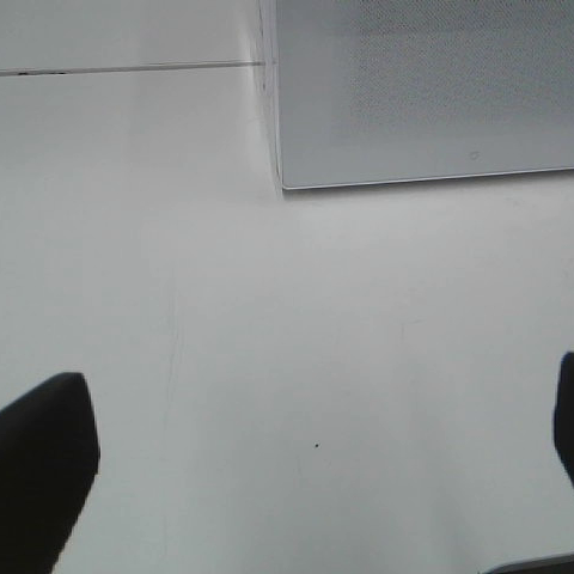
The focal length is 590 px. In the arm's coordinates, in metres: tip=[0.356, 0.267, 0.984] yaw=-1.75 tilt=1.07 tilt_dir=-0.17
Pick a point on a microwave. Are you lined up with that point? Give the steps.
Microwave: at (388, 90)
Where the gripper would land, going straight down: below the picture
Error right in the picture ≈ 0.050 m
Error up in the picture ≈ 0.356 m
Picture right, in the arm's axes = (cos(yaw), sin(yaw)) = (cos(-1.75), sin(-1.75)) = (-0.178, -0.984)
Picture up, in the arm's axes = (-sin(yaw), cos(yaw)) = (0.984, -0.178)
Move = error right × picture right + error up × picture up = 0.050 × (-0.178, -0.984) + 0.356 × (0.984, -0.178) = (0.341, -0.113) m
New position = tip + move = (0.356, 0.267) + (0.341, -0.113) = (0.697, 0.154) m
Distance to move = √(0.341² + (-0.113)²) = 0.359 m
Lined up (within 0.02 m)? 0.359 ≥ 0.02, so no
